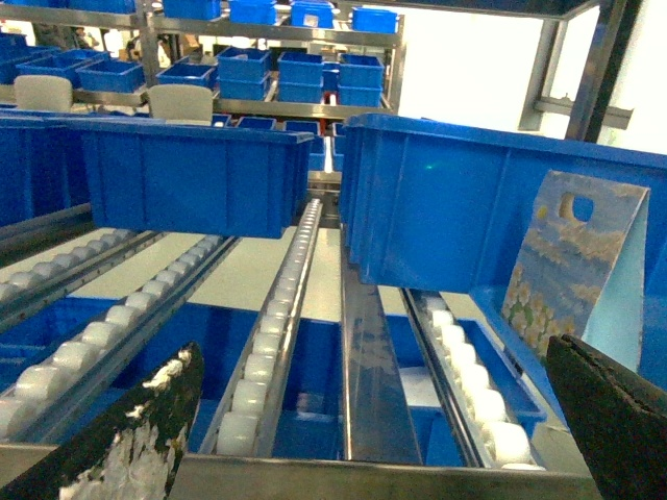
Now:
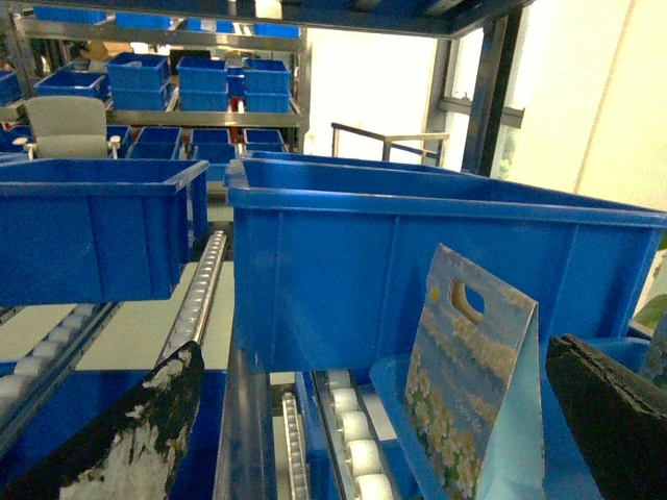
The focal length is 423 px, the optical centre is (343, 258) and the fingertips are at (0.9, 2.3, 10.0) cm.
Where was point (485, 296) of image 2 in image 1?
[595, 198]
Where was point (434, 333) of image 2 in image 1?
[537, 248]
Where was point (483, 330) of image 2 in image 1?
[590, 227]
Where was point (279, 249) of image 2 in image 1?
[401, 171]
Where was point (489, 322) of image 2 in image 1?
[597, 218]
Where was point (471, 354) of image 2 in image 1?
[577, 250]
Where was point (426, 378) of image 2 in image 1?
[527, 288]
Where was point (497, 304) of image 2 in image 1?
[608, 201]
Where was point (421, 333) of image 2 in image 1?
[524, 252]
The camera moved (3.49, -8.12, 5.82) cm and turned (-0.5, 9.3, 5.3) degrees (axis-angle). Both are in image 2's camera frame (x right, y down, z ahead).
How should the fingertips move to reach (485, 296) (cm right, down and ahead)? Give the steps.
Same point in image 1: (595, 198)
Lens distortion: small
Without the rotation = (595, 198) rotated by (0.5, -9.3, -5.3) degrees = (504, 181)
Shift in y = 181 − 296 = -115 px
Pixels from centre = 181 − 258 = -77 px
Depth = (focal length × move down − pixels from centre × move ahead) / shift = (423 × (-8.12) − (-77) × 5.82) / (-115) = (-3434.76 − (-448.14)) / (-115) = -2986.62 / (-115) = 26.0 cm
Right of the camera = (x − centre x) × depth / focal length = (485 − 343) × 26.0 / 423 = 8.7 cm
Down from the camera = (y − centre y) × depth / focal length = (296 − 258) × 26.0 / 423 = 2.3 cm
From the fingertips = (right, down, depth) − fingertips = (8.7, 2.3, 26.0) − (0.9, 2.3, 10.0) = (7.8, 0.0, 16.0) cm
If I closed now, would that point be between the fingertips? no
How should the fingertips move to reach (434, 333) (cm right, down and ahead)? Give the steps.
Same point in image 1: (537, 248)
Lens distortion: small
Without the rotation = (537, 248) rotated by (0.5, -9.3, -5.3) degrees = (457, 231)
Shift in y = 231 − 333 = -102 px
Pixels from centre = 231 − 258 = -27 px
Depth = (focal length × move down − pixels from centre × move ahead) / shift = (423 × (-8.12) − (-27) × 5.82) / (-102) = (-3434.76 − (-157.14)) / (-102) = -3277.62 / (-102) = 32.1 cm
Right of the camera = (x − centre x) × depth / focal length = (434 − 343) × 32.1 / 423 = 6.9 cm
Down from the camera = (y − centre y) × depth / focal length = (333 − 258) × 32.1 / 423 = 5.7 cm
From the fingertips = (right, down, depth) − fingertips = (6.9, 5.7, 32.1) − (0.9, 2.3, 10.0) = (6.0, 3.4, 22.1) cm
If I closed now, would that point be between the fingertips? no
